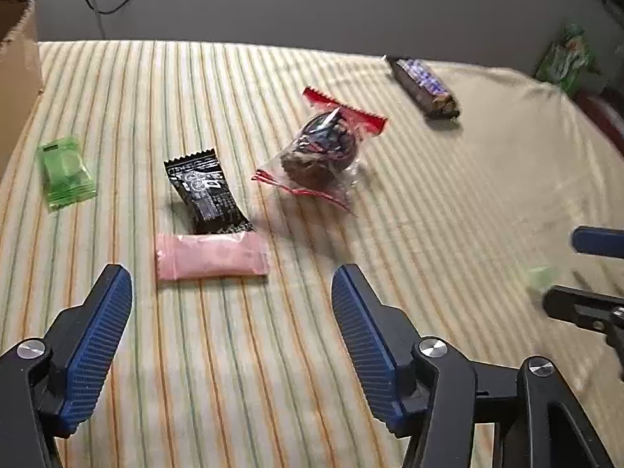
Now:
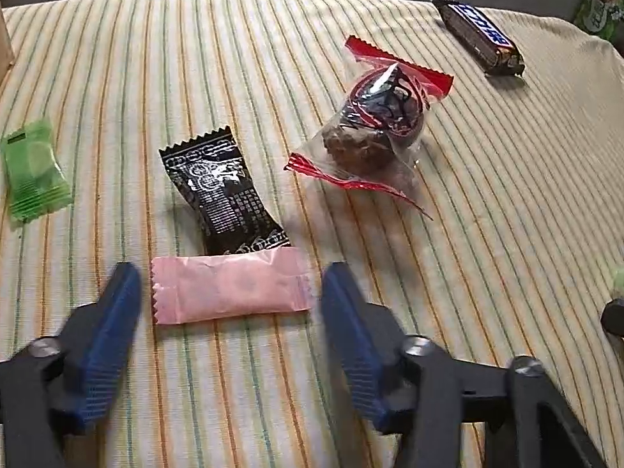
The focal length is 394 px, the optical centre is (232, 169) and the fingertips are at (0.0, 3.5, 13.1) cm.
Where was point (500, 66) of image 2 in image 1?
[436, 111]
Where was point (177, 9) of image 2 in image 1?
[175, 58]
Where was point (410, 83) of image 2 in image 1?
[348, 122]
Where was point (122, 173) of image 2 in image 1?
[134, 177]
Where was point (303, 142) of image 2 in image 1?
[266, 162]
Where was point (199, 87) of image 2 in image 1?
[191, 119]
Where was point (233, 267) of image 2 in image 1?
[213, 243]
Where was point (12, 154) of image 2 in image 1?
[49, 159]
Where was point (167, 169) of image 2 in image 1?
[168, 175]
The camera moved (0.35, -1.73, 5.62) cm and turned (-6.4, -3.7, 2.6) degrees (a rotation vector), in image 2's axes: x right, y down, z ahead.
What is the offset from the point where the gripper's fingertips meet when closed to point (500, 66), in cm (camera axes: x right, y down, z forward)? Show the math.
Match in image 1: (436, 111)
Lens distortion: too large to triangulate
Depth by eye: about 20.6 cm
Right of the camera: about 17.4 cm
Down from the camera: about -6.7 cm
Offset = (right, down, depth) - fingertips = (17.4, -6.7, 20.6) - (0.0, 3.5, 13.1) = (17.4, -10.2, 7.5) cm
Would closing now pinch that exact spot? no
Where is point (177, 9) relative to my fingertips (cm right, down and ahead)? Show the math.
Match in image 1: (175, 58)
Lens distortion: too large to triangulate
Depth by eye: about 22.0 cm
Right of the camera: about -3.3 cm
Down from the camera: about -9.5 cm
Offset = (right, down, depth) - fingertips = (-3.3, -9.5, 22.0) - (0.0, 3.5, 13.1) = (-3.3, -13.0, 8.9) cm
Would closing now pinch that exact spot? no
